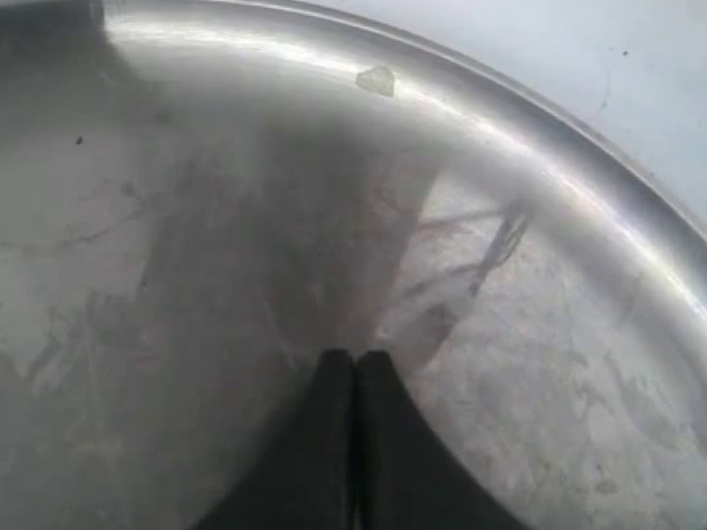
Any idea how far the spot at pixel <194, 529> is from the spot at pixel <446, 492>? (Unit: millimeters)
28 mm

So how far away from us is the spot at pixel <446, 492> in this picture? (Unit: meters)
0.076 m

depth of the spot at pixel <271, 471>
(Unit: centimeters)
8.1 cm

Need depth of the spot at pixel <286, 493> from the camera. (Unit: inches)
3.0 in

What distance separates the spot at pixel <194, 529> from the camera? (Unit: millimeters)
69 mm

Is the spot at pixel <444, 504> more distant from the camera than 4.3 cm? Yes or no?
yes

